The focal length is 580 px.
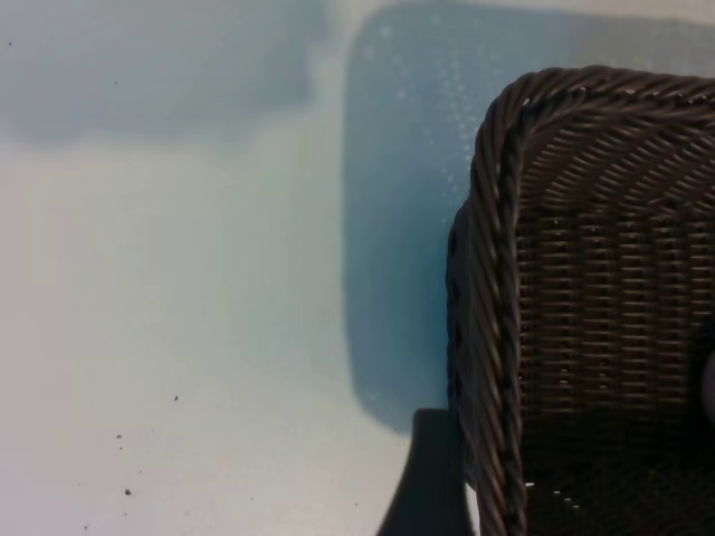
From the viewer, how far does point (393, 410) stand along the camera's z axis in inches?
12.61

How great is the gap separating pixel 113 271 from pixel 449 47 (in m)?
0.217

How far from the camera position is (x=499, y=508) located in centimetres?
21.2

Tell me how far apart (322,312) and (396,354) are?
0.048m

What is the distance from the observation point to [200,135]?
0.303m

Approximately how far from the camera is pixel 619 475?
321 mm

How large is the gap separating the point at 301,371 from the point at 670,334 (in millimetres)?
209

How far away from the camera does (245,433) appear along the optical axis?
30.7cm

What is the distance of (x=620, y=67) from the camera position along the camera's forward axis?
33.7cm

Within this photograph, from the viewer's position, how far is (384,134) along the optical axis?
12.52 inches

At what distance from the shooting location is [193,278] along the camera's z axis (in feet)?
0.994

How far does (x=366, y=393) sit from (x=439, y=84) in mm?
176

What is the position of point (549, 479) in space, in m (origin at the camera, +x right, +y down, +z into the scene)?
(0.100, 0.124, 0.317)

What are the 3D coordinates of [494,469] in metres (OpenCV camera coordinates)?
(0.048, 0.080, 0.213)

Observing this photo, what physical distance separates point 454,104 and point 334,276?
0.117m

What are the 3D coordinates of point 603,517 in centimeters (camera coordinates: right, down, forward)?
(12.5, 13.8, 30.4)

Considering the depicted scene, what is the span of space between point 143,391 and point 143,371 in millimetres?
10

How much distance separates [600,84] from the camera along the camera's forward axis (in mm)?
228
